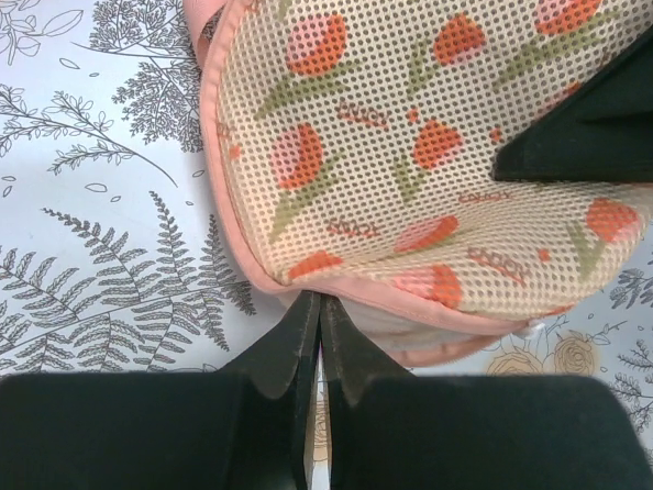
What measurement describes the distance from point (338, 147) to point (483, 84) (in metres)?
0.064

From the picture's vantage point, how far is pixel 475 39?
0.170m

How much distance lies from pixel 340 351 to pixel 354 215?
89mm

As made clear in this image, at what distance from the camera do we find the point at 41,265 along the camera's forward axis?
174mm

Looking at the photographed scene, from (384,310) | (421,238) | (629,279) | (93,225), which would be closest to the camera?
(384,310)

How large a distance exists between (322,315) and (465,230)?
0.071 metres

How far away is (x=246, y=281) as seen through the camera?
195 mm

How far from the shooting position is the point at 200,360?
0.604ft

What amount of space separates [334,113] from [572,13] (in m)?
0.096

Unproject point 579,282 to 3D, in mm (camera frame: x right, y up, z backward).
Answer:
(84, -13, -142)

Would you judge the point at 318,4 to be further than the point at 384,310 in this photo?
Yes

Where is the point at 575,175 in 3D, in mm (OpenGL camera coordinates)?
(93, 26, -161)

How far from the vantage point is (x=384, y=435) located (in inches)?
1.24

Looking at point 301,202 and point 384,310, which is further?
point 301,202

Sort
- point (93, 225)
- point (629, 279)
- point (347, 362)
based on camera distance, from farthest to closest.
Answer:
point (629, 279), point (93, 225), point (347, 362)

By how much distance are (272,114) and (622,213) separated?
13.4cm

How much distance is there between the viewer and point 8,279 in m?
0.170

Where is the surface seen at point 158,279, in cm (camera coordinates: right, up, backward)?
(-7.3, -1.5, -18.5)

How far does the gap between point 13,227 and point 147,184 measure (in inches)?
2.18

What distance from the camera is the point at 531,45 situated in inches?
6.55

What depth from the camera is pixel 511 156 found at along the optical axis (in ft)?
0.569

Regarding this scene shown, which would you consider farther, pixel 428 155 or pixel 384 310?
pixel 428 155

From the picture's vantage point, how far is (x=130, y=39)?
20.1cm
